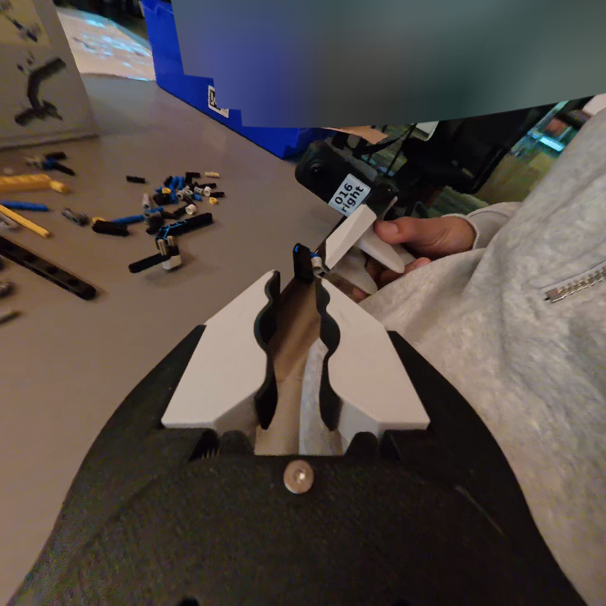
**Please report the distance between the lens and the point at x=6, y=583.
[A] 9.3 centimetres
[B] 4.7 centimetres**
A

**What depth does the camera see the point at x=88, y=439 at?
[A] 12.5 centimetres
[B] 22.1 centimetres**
A

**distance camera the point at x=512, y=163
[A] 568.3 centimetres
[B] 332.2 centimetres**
B

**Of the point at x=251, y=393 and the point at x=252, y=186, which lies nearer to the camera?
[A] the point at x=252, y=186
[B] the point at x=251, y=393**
B

